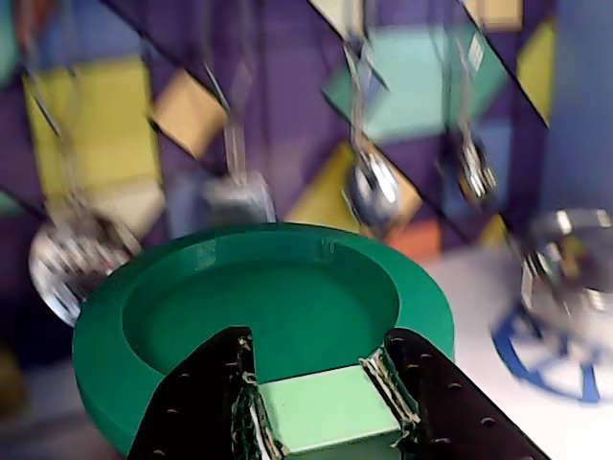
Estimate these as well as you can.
Operator: Estimate the camera's range to the spot at pixel (158, 37). Answer in millimetres. Format: JSON
Robot: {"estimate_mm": 306}
Operator: Estimate the camera's range to the spot at pixel (177, 86). Answer in millimetres. Format: JSON
Robot: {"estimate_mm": 319}
Operator: Estimate the camera's range to the spot at pixel (218, 93). Answer in millimetres. Format: JSON
Robot: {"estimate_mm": 332}
Operator: Estimate the camera's range to the spot at pixel (548, 145). Answer in millimetres. Format: JSON
Robot: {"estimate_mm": 446}
Operator: Estimate the camera's range to the spot at pixel (428, 183). Answer in millimetres. Format: JSON
Robot: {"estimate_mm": 417}
Operator: Estimate the camera's range to the spot at pixel (448, 104). Answer in millimetres. Format: JSON
Robot: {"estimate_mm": 400}
Operator: So is the spot at pixel (74, 120) further from the camera than 100 mm, would you say? Format: JSON
Robot: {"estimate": true}
Operator: Estimate the real-world distance between the spot at pixel (158, 37) and the spot at pixel (74, 120). Answer in millimetres. Format: JSON
Robot: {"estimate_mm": 58}
